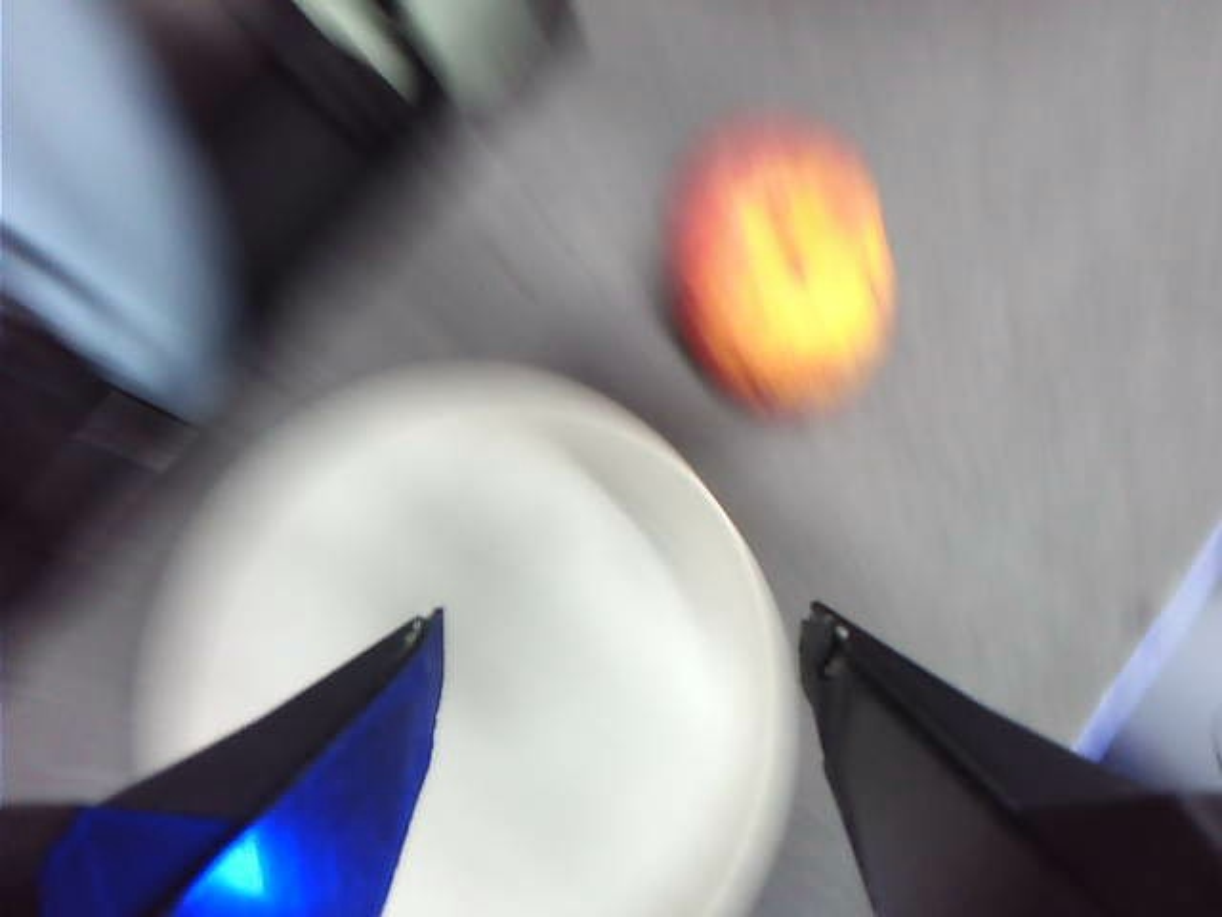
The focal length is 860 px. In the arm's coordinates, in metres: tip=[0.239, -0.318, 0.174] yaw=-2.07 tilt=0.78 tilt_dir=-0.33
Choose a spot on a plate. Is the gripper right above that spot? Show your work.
Plate: at (476, 629)
Going straight down, the gripper lands at: (711, 738)
Offset right in the image ≈ -0.079 m
Offset up in the image ≈ 0.038 m
Image right, in the arm's axes = (cos(yaw), sin(yaw)) = (cos(-2.07), sin(-2.07)) = (-0.479, -0.878)
Image up, in the arm's axes = (-sin(yaw), cos(yaw)) = (0.878, -0.479)
Move = offset right × image right + offset up × image up = -0.079 × (-0.479, -0.878) + 0.038 × (0.878, -0.479) = (0.071, 0.051) m
New position = tip + move = (0.239, -0.318) + (0.071, 0.051) = (0.310, -0.267) m
Distance to move = √(0.071² + 0.051²) = 0.087 m
Lined up (within 0.02 m)? 0.087 ≥ 0.02, so no
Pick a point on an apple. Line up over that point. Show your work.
Apple: at (781, 262)
Going straight down, the gripper lands at: (711, 738)
Offset right in the image ≈ 0.035 m
Offset up in the image ≈ 0.151 m
Image right, in the arm's axes = (cos(yaw), sin(yaw)) = (cos(-2.07), sin(-2.07)) = (-0.479, -0.878)
Image up, in the arm's axes = (-sin(yaw), cos(yaw)) = (0.878, -0.479)
Move = offset right × image right + offset up × image up = 0.035 × (-0.479, -0.878) + 0.151 × (0.878, -0.479) = (0.116, -0.103) m
New position = tip + move = (0.239, -0.318) + (0.116, -0.103) = (0.355, -0.421) m
Distance to move = √(0.116² + (-0.103)²) = 0.155 m
Lined up before the move (within 0.02 m)? 0.155 ≥ 0.02, so no
